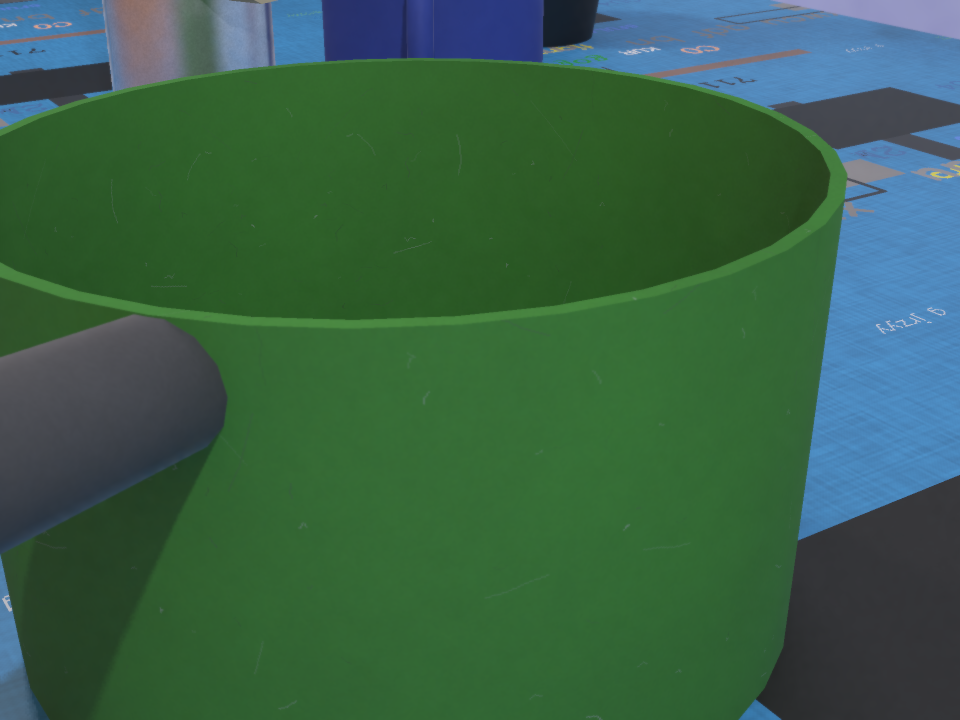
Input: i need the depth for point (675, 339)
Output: 20 cm
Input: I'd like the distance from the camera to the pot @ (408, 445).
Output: 19 cm
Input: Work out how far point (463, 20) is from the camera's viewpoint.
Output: 53 cm
